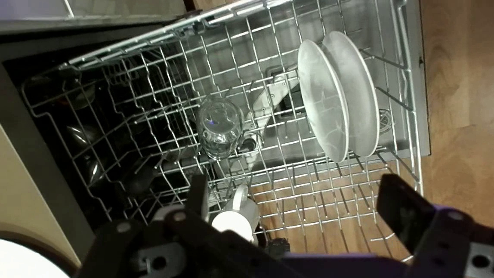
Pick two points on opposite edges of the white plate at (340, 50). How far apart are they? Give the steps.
Actual size ≈ 17.8 cm
Opposite edges: (339, 32), (371, 154)
Apparent size = √((371 − 339)² + (154 − 32)²) = 126 px
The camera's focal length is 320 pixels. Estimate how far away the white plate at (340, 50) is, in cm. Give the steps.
Depth = focal length × actual size / apparent size = 320 × 17.8 / 126 = 45.2 cm
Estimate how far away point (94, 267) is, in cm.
8.9
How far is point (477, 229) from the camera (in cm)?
11.2
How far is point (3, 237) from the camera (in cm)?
38.9
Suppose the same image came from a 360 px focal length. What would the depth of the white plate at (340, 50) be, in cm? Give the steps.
Depth = focal length × actual size / apparent size = 360 × 17.8 / 126 = 50.9 cm
